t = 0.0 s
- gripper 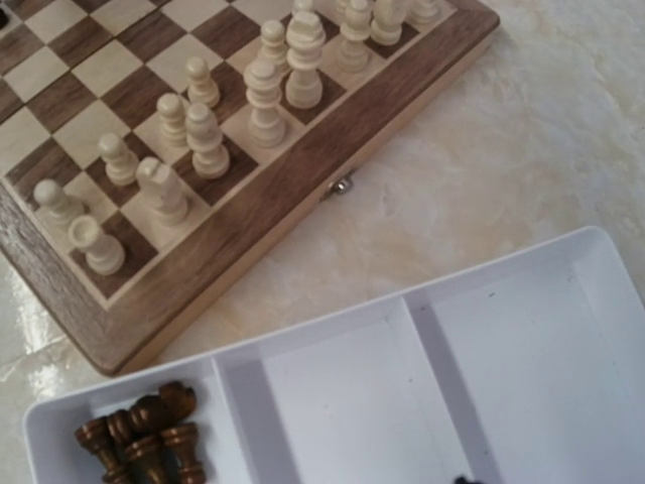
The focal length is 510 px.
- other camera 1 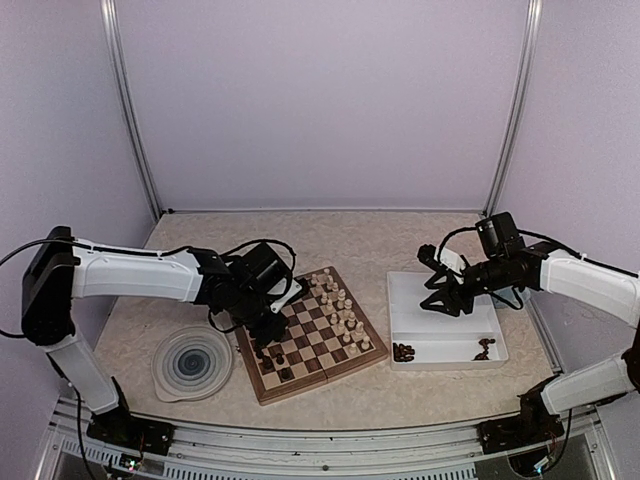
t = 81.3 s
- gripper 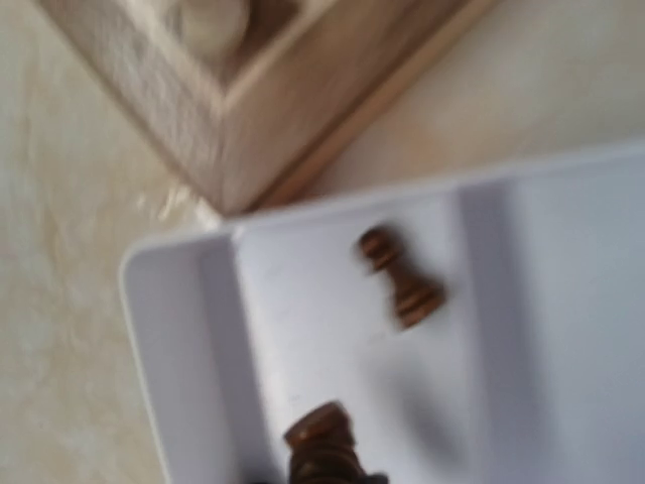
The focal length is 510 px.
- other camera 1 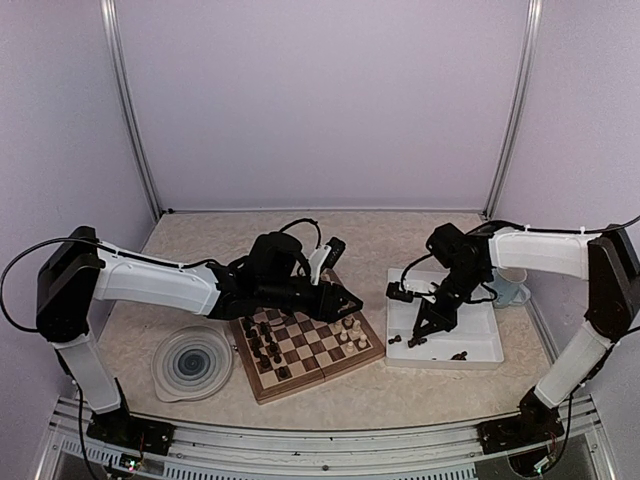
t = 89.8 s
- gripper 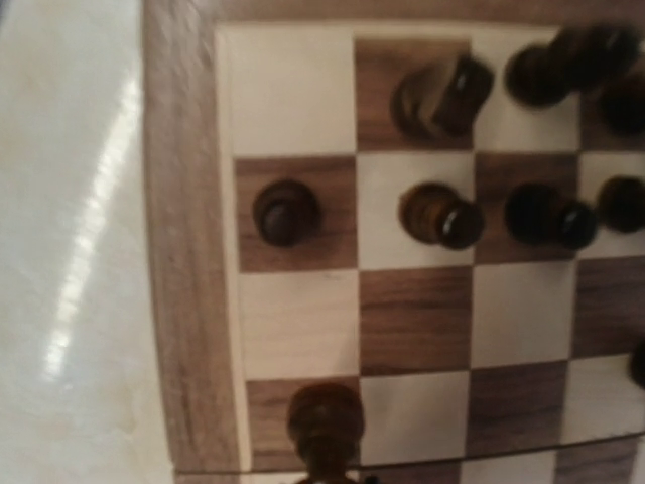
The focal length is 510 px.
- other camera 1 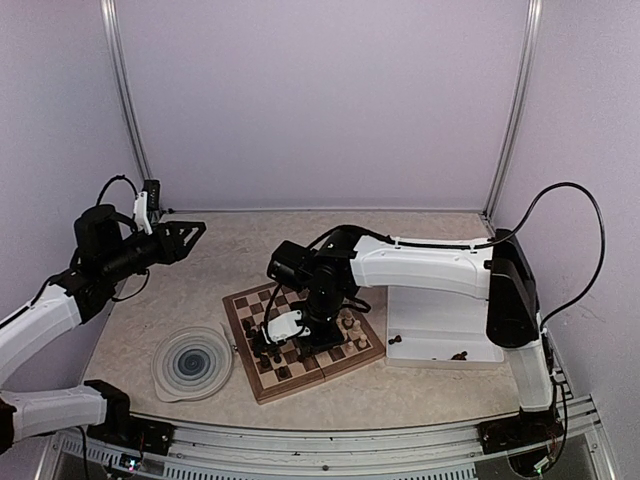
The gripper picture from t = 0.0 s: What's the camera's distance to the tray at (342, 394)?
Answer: The distance between the lens and the tray at (342, 394) is 8.7 inches.
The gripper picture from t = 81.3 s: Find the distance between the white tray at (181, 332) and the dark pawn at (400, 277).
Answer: The vector from the white tray at (181, 332) to the dark pawn at (400, 277) has a length of 2.7 inches.
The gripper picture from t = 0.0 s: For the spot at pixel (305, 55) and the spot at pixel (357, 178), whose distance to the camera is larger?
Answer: Depth comparison of the spot at pixel (305, 55) and the spot at pixel (357, 178): the farther is the spot at pixel (357, 178).
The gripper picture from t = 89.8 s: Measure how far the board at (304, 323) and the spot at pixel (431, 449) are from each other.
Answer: The actual distance between the board at (304, 323) and the spot at pixel (431, 449) is close to 2.1 inches.
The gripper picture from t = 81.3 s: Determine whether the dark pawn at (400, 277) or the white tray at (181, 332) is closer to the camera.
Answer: Of the dark pawn at (400, 277) and the white tray at (181, 332), the shallower in depth is the dark pawn.
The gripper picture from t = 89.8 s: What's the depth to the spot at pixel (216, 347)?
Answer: The spot at pixel (216, 347) is at a depth of 5.2 inches.
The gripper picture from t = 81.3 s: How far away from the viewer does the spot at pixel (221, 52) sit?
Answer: From where the picture was taken, the spot at pixel (221, 52) is about 4.8 inches away.
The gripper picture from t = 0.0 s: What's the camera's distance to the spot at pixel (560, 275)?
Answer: Looking through the camera, the spot at pixel (560, 275) is about 9.7 inches away.
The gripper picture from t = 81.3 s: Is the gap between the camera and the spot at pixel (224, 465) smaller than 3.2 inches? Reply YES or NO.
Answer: NO
